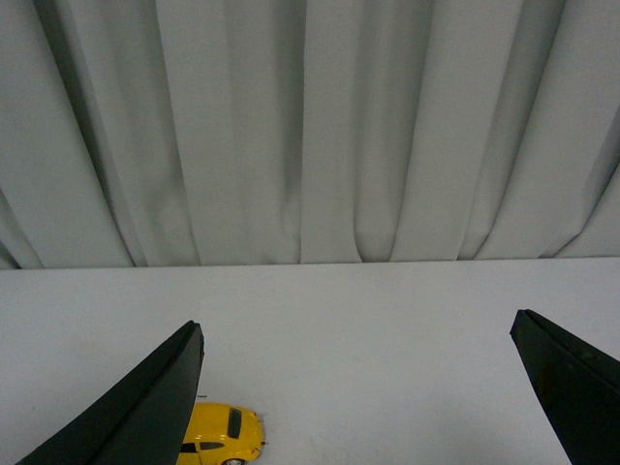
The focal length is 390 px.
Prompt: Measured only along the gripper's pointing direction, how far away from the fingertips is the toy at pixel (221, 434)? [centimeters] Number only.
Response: 11.1

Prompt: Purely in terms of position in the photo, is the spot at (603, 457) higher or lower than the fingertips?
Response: lower

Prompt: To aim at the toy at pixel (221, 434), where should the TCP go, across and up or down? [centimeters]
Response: 8.0 left and 22.1 down

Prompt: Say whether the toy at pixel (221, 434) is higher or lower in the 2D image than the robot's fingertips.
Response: lower

